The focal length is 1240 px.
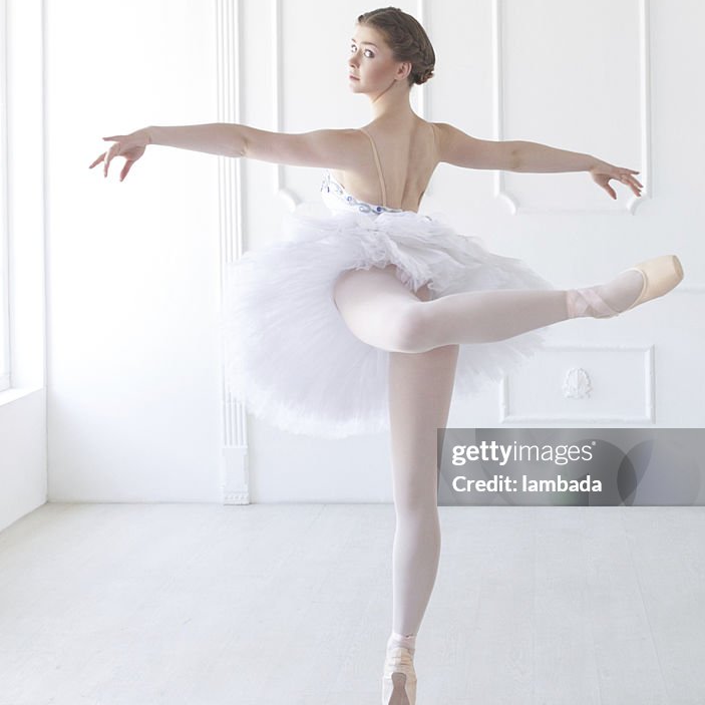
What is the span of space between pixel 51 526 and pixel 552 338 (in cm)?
215

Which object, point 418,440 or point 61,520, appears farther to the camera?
point 61,520

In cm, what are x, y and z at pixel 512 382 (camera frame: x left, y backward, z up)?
(-67, -517, -12)

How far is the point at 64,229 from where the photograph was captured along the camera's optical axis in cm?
520

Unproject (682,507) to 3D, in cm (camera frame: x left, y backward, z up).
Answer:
(-133, -507, -63)

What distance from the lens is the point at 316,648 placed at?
11.3 ft

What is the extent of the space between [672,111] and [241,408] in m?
2.15

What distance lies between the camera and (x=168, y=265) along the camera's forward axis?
517cm

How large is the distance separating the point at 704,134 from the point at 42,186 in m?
2.74

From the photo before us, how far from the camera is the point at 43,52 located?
201 inches

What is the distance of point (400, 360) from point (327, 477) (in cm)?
248

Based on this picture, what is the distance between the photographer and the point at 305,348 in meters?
2.89

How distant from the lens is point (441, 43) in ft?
16.5

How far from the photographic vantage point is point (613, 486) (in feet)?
16.8

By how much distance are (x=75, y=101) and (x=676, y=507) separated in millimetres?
2983

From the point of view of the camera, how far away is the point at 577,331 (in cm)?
515

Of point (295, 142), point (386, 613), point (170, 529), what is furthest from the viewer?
point (170, 529)

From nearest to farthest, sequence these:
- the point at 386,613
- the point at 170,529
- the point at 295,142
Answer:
the point at 295,142, the point at 386,613, the point at 170,529

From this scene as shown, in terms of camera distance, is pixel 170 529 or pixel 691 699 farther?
pixel 170 529

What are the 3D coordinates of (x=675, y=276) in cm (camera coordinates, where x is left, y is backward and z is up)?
(-59, -227, 14)

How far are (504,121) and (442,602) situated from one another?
2127 mm

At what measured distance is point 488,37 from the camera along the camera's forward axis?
503cm

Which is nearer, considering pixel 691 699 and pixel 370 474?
pixel 691 699
